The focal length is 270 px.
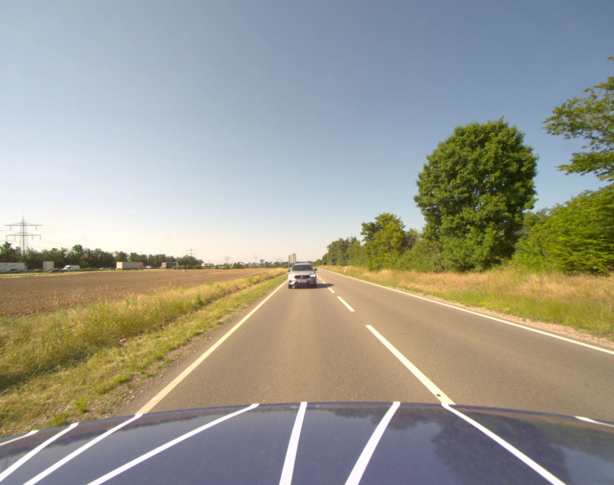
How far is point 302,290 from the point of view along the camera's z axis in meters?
16.7

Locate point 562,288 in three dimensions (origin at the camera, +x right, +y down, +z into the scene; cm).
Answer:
(841, 156, 905)

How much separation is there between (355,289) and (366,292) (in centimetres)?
165

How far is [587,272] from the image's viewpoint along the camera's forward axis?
379 inches

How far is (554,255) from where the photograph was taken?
10.2 m

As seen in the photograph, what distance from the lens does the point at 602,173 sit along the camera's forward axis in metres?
8.46

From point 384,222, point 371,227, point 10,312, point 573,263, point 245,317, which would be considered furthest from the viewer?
point 371,227

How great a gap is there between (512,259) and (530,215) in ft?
7.89

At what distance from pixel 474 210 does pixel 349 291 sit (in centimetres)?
798

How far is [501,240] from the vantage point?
1384cm

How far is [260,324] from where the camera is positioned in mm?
7695

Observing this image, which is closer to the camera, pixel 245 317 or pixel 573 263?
pixel 245 317

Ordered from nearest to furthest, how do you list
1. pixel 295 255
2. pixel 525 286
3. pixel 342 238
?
pixel 525 286 < pixel 342 238 < pixel 295 255

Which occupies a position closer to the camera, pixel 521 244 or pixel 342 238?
pixel 521 244

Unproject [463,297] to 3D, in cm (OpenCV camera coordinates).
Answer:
(596, 213, 1043)

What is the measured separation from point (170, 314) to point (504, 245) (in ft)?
52.0

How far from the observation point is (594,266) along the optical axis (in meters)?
9.25

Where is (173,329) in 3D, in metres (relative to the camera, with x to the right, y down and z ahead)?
(-3.84, 2.52, 7.63)

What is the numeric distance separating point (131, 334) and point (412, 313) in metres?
7.95

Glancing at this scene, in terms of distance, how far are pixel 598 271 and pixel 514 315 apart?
4102 mm

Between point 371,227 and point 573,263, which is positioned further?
point 371,227

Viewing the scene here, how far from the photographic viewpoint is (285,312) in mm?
9506

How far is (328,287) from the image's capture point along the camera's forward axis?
18.7 m
